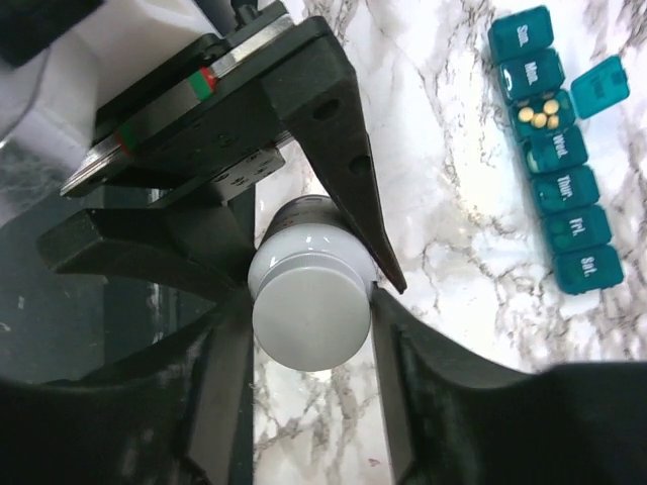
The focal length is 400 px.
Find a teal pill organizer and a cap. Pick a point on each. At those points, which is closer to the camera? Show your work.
Teal pill organizer: at (593, 268), depth ≈ 27.0 cm
Cap: at (310, 317), depth ≈ 13.0 cm
Depths: 13.0 < 27.0
Closer to the camera: cap
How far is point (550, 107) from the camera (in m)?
0.29
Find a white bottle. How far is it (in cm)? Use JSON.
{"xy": [310, 278], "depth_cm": 12.6}
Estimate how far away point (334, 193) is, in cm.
13.5
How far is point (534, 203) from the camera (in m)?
0.30
